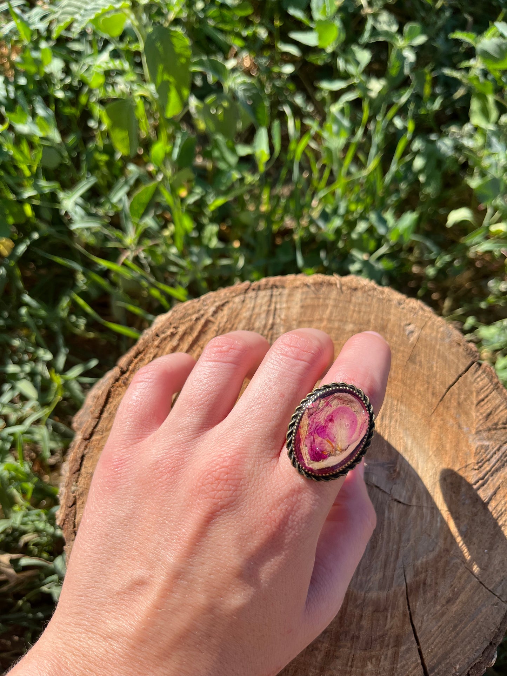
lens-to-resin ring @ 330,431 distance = 0.170 m
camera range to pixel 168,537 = 0.170 m
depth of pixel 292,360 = 0.178 m
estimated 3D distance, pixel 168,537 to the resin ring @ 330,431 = 0.051 m
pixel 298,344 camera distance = 0.181 m
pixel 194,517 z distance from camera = 0.169 m
